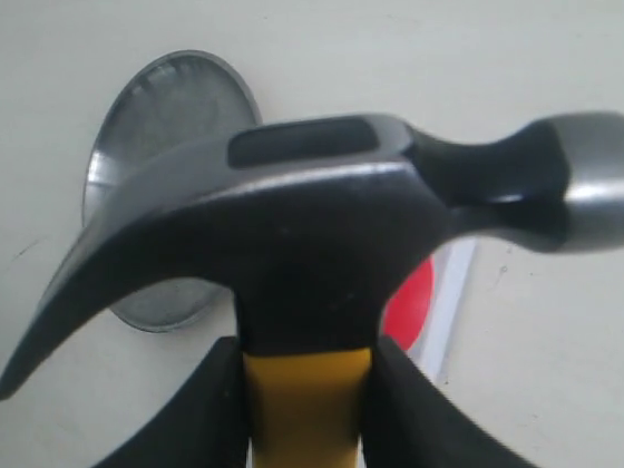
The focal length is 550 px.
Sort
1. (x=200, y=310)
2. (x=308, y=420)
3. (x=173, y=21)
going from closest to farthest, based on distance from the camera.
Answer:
(x=308, y=420)
(x=200, y=310)
(x=173, y=21)

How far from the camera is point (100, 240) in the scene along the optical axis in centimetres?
8.1

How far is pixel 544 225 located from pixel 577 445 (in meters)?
0.19

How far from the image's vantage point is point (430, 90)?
289 mm

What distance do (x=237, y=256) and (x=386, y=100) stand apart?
0.803 ft

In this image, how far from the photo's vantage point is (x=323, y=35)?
0.34 m

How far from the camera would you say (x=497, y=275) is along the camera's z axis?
25.8 cm

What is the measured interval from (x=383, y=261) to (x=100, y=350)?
42.0 cm

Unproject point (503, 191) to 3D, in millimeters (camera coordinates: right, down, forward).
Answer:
(27, -6, 80)

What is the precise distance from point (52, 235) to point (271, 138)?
497 mm

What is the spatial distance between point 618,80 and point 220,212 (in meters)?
0.22

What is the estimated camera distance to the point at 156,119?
1.382 ft

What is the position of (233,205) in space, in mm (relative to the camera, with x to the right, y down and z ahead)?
(-11, -4, 75)

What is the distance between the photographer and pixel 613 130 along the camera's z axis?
0.08m

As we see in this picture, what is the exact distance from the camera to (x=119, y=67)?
0.47m

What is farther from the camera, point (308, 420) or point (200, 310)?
point (200, 310)

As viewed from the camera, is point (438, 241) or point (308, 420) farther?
point (308, 420)

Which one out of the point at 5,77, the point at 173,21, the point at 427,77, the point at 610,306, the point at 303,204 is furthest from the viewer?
the point at 5,77

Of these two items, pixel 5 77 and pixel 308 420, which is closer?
pixel 308 420

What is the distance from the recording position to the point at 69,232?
19.63 inches

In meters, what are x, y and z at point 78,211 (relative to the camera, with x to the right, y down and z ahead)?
(-0.211, -0.021, 0.494)

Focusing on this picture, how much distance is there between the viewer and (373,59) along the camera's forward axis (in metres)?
0.31

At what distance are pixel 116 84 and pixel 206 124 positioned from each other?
0.452 ft
